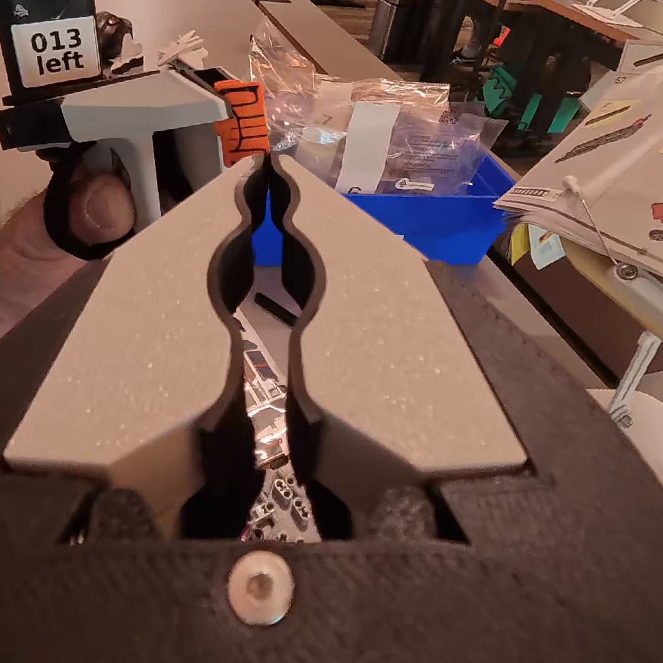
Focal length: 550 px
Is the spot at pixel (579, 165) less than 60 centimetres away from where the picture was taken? yes
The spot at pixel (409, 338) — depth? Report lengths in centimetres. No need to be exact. 8 centimetres
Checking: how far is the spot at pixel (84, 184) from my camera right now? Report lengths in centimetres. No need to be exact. 18 centimetres
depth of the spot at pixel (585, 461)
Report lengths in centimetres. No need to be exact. 7 centimetres
